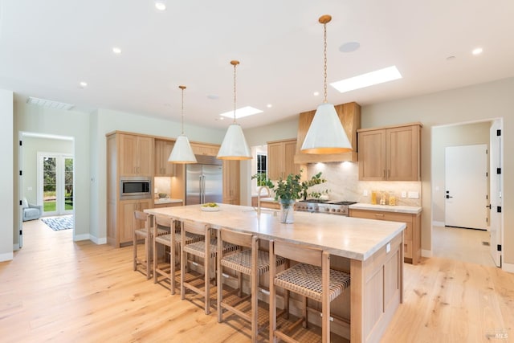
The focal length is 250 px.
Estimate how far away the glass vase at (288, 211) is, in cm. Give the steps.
Edges: (287, 199), (287, 223)
Physical size ≈ 25.1 cm
Size in pixels = 223 − 199 = 24 px
Distance from the camera = focal length × physical size ÷ size in pixels = 250 × 25.1 ÷ 24 = 261.5 cm
